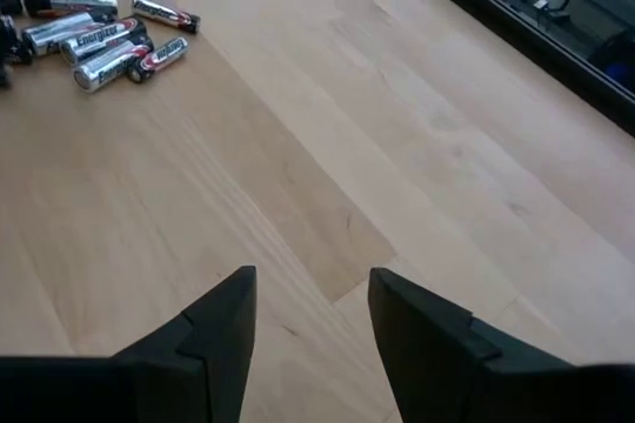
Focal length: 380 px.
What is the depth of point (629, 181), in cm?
29.1
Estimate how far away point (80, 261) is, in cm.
14.9
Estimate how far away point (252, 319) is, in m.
0.09
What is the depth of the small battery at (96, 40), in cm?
22.1
